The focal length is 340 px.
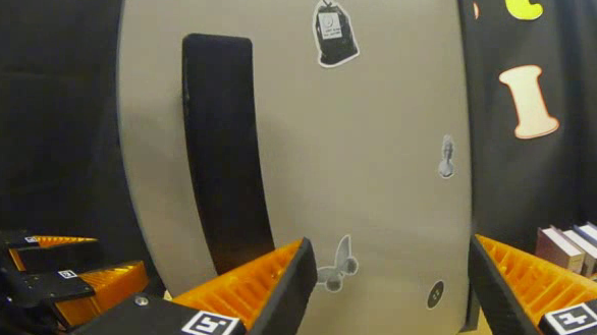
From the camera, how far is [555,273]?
8.7cm

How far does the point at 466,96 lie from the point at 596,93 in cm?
90.8

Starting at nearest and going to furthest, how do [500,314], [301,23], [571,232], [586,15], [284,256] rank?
[500,314], [284,256], [301,23], [571,232], [586,15]

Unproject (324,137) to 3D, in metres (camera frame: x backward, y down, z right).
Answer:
(-0.217, -0.022, 0.017)

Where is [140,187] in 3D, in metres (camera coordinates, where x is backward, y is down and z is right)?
(-0.145, 0.015, -0.078)

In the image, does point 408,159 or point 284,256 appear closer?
point 284,256

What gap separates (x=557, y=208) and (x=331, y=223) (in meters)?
0.995

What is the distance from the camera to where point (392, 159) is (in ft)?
0.867

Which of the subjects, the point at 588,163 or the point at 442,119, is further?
the point at 588,163

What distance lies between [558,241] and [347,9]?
55.8 centimetres

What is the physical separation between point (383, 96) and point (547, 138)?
93.6 cm

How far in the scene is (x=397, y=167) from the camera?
270 millimetres

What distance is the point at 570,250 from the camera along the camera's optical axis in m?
0.387

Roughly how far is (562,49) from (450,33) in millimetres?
1007

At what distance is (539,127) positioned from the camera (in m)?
0.840

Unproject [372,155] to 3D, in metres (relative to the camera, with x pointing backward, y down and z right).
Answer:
(-0.248, -0.010, 0.057)

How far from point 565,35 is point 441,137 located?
1139 millimetres

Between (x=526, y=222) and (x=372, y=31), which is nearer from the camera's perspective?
(x=372, y=31)

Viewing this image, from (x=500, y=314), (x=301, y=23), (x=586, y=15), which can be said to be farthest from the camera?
(x=586, y=15)

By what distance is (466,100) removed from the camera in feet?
1.127

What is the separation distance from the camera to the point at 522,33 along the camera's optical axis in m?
0.895

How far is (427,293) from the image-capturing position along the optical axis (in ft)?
1.069

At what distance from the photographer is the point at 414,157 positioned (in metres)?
0.284
